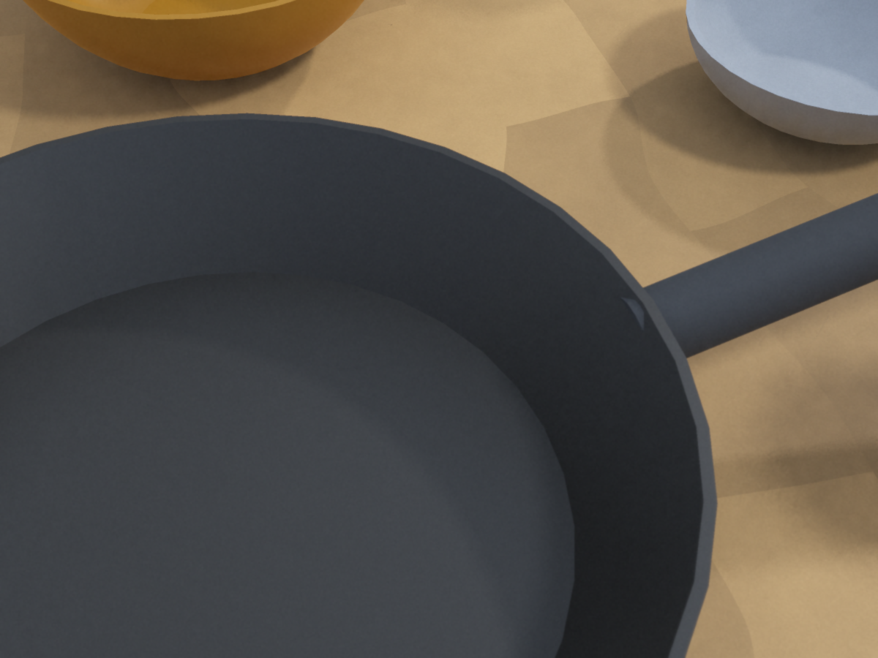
Question: Between the point at (334, 246) and the point at (426, 555), which is nearer the lens? Return JSON.
Answer: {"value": "point at (426, 555)"}

Question: What distance separates the point at (503, 297) from the camera (centimetres)? Round it. Return JSON.
Answer: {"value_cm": 31}

Question: Which has the larger distance to the camera, the point at (485, 37) or the point at (639, 289)? Return JSON.
Answer: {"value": "point at (485, 37)"}

Question: farther from camera: the point at (865, 26) than the point at (353, 454)? Return JSON.
Answer: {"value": true}

Question: Give me the direct distance from the point at (639, 289) to the point at (503, 297). Answer in centimetres. Round it. Return JSON.
Answer: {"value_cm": 5}

